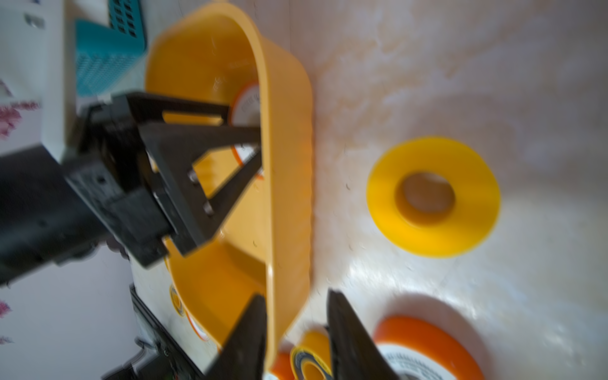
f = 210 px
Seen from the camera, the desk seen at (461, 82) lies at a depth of 112 mm.
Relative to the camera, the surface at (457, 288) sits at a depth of 129 mm.
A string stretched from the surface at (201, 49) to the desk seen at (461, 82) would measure 184 mm.
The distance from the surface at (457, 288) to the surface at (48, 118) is 243 mm.
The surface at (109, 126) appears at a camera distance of 119 mm.
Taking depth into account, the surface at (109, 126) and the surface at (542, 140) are 221 mm apart.
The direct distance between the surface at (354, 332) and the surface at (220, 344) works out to 176 mm.
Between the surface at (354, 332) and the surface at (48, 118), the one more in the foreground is the surface at (354, 332).
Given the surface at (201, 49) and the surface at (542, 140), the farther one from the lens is the surface at (201, 49).
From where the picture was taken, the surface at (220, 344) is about 192 mm away.
